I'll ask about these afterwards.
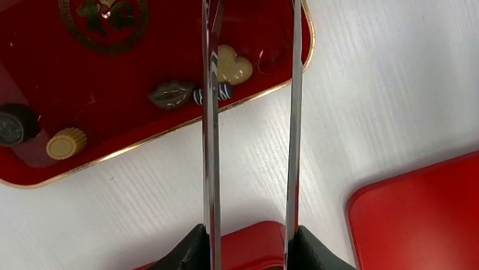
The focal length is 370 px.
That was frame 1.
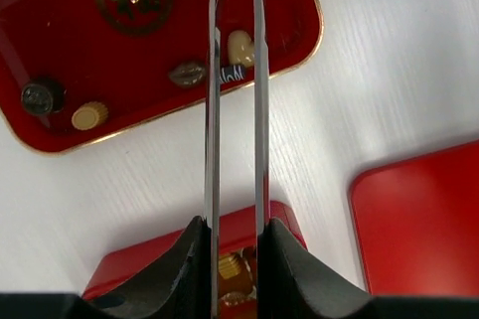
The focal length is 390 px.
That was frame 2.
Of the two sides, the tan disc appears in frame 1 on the left.
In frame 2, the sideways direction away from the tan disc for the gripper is right.
